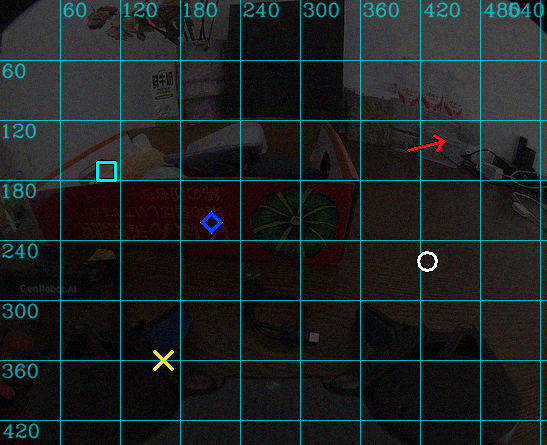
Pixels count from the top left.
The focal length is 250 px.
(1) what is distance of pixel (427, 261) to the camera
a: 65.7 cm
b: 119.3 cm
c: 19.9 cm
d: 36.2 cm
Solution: c
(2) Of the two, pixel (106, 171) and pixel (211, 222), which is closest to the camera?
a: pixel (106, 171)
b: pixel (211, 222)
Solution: b
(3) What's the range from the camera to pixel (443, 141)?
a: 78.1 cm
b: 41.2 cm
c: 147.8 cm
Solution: b
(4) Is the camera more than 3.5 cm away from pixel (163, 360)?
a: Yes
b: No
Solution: a
